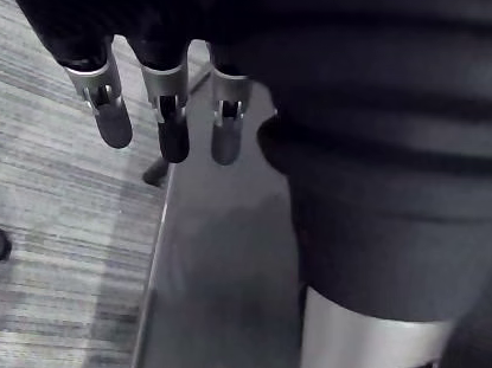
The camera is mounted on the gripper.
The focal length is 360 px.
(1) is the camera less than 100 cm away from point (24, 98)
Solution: yep
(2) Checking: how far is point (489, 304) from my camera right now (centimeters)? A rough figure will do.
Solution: That's 10 cm.
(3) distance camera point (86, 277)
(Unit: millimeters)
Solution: The depth is 587 mm.
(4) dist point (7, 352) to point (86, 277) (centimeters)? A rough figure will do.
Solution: ~15 cm
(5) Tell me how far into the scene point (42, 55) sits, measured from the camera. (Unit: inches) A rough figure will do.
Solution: That's 24 in.
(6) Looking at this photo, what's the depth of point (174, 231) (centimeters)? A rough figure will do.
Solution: About 35 cm.
